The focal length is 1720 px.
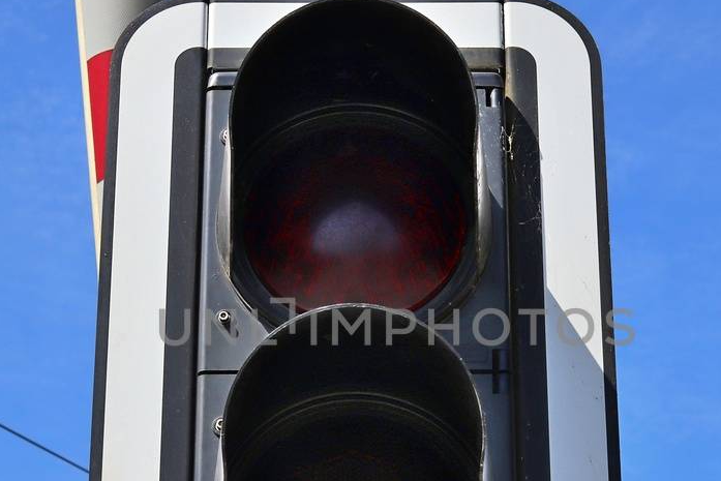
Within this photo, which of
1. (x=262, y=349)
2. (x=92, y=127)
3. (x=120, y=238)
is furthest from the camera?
(x=92, y=127)

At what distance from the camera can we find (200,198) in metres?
2.47

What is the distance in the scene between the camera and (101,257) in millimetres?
2423

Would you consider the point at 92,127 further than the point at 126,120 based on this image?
Yes

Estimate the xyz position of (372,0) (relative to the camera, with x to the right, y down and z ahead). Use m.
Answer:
(0.02, -0.33, 2.36)

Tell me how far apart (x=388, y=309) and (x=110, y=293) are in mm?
532

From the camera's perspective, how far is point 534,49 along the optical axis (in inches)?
102

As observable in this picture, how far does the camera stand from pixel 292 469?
2149 millimetres

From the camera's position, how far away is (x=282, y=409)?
212 cm

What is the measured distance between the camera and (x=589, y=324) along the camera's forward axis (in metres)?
2.36

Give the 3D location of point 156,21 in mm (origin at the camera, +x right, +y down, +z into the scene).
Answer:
(-309, -332, 2634)

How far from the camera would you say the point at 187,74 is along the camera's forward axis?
8.47ft

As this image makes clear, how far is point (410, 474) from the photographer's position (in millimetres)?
2132

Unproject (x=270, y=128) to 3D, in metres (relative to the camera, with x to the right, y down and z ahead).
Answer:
(-0.12, -0.15, 2.39)

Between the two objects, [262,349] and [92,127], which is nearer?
[262,349]

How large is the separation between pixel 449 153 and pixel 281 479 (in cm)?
52

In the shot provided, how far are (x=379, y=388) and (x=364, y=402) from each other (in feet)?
0.09

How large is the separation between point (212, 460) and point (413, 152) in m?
0.50

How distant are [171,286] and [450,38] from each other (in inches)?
20.3

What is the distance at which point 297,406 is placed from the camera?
2.12 m

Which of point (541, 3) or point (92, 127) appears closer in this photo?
point (541, 3)

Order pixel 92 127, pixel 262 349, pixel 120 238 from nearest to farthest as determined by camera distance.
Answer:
pixel 262 349, pixel 120 238, pixel 92 127

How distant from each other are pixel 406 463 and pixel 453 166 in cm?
45
